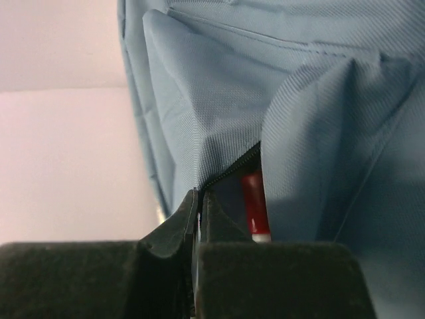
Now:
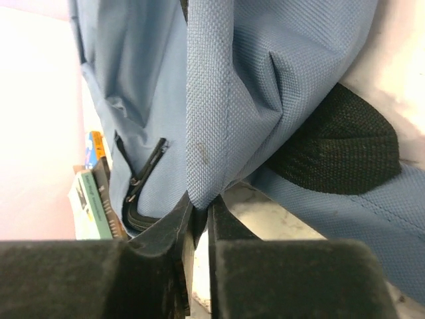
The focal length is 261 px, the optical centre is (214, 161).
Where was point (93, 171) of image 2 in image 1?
hidden
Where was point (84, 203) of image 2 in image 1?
out of view
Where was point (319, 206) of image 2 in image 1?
out of view
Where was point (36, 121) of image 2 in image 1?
[108, 196]
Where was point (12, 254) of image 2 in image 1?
on the gripper
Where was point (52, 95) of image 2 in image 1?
[119, 167]
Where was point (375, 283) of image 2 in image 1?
on the gripper
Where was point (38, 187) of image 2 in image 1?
hidden
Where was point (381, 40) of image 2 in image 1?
out of view
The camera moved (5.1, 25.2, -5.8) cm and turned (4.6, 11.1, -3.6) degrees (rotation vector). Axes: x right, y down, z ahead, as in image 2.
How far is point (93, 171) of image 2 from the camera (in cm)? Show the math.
Same point in image 1: hidden, so can't triangulate
Estimated depth ~ 48.6 cm
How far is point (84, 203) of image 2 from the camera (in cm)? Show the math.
Same point in image 1: out of view, so can't triangulate
Estimated depth ~ 47.6 cm
